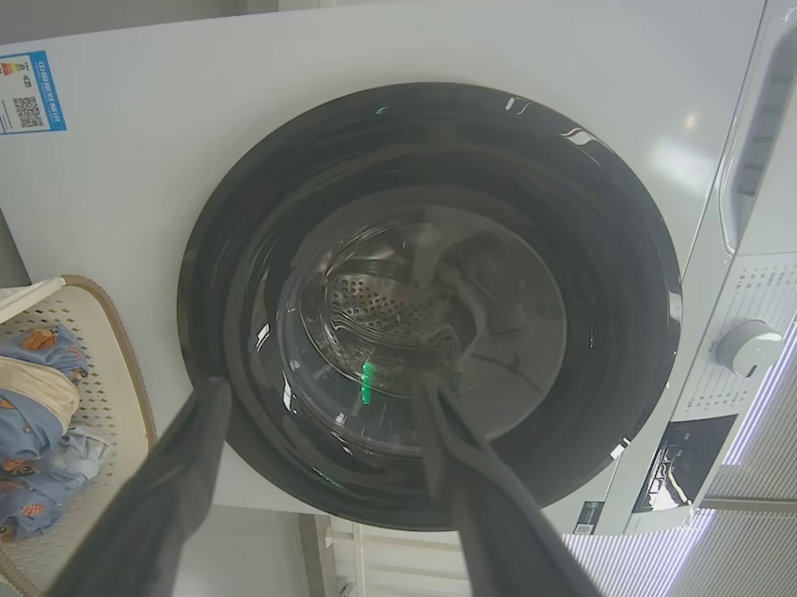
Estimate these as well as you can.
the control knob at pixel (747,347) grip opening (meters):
0.054
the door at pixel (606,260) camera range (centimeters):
39.4
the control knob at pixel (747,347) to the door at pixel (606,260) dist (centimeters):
18.3
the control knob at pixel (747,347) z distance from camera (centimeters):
43.1
